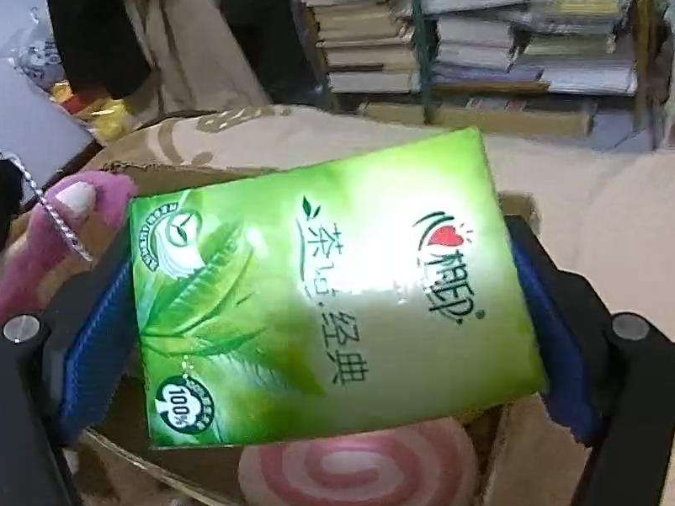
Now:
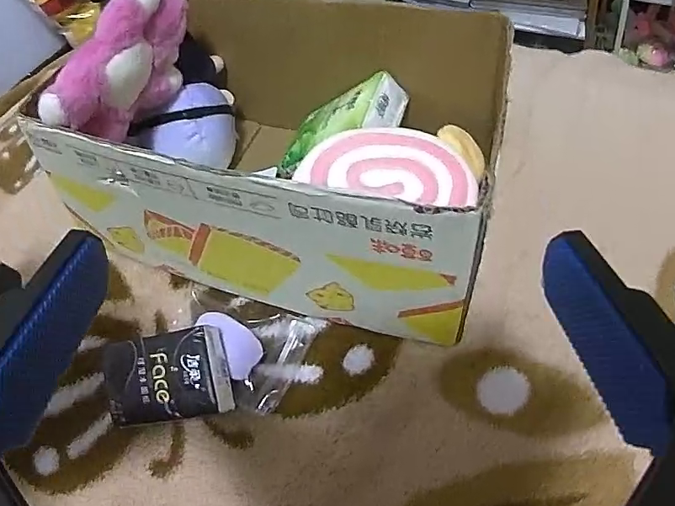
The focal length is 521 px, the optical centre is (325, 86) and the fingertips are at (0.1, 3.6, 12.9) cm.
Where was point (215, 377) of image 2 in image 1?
out of view
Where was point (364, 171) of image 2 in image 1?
[337, 454]
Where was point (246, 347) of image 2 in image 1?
out of view
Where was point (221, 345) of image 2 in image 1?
out of view
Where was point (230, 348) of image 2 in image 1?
out of view
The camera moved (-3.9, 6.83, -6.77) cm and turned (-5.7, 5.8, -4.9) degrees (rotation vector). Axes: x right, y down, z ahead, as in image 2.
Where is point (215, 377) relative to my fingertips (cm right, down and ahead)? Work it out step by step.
In image 1: out of view, so can't triangulate
Depth by eye ≈ 21.6 cm
Right of the camera ≈ -5.3 cm
Down from the camera ≈ 13.9 cm
From the fingertips = (right, down, depth) - fingertips = (-5.3, 13.9, 21.6) - (0.1, 3.6, 12.9) = (-5.4, 10.3, 8.7) cm
Would closing now pinch that exact spot? no
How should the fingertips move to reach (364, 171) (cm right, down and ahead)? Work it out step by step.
In image 1: (337, 454)
Lens distortion: too large to triangulate
Depth by eye ≈ 21.5 cm
Right of the camera = (x - centre x) · depth / focal length = (364 - 325) · 21.5 / 521 = 1.6 cm
Down from the camera = (y - centre y) · depth / focal length = (171 - 86) · 21.5 / 521 = 3.5 cm
From the fingertips = (right, down, depth) - fingertips = (1.6, 3.5, 21.5) - (0.1, 3.6, 12.9) = (1.5, -0.1, 8.6) cm
Would closing now pinch that exact spot? no
